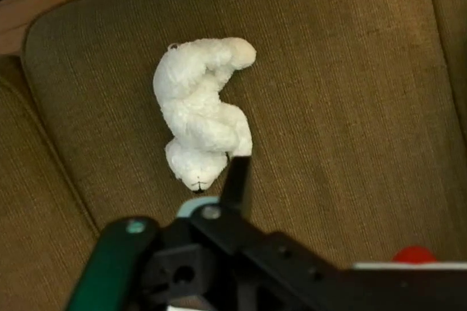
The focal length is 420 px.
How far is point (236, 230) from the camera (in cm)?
10.6
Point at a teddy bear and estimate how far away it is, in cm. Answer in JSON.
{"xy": [192, 113], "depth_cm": 48.3}
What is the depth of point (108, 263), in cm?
9.4
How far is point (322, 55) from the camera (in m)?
0.552
